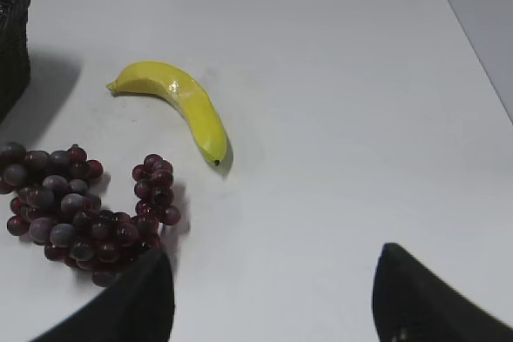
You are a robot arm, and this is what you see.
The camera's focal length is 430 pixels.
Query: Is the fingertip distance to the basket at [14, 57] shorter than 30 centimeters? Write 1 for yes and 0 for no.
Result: 0
